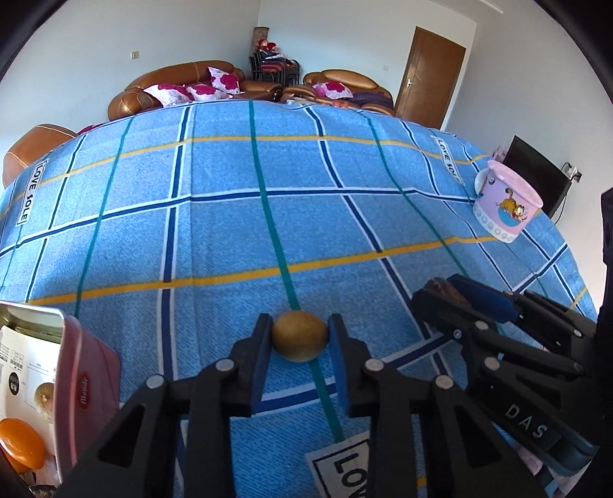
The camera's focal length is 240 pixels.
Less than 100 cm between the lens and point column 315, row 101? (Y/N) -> N
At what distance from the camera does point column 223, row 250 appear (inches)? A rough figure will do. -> The distance from the camera to point column 223, row 250 is 6 in.
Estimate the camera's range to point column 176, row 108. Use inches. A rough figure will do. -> Point column 176, row 108 appears at a camera distance of 8 in.
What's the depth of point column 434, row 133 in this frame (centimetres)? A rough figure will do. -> Looking through the camera, point column 434, row 133 is about 32 cm away.
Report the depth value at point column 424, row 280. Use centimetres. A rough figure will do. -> Looking through the camera, point column 424, row 280 is about 16 cm away.
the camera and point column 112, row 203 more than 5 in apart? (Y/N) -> Y
